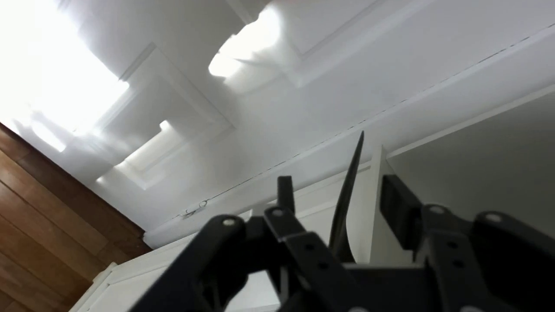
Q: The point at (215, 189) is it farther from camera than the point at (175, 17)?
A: yep
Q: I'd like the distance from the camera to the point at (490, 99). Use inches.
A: 18.5 inches
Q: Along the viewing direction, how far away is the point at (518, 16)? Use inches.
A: 16.3 inches
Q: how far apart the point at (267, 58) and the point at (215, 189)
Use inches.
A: 14.4 inches
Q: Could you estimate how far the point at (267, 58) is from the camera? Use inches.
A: 20.7 inches
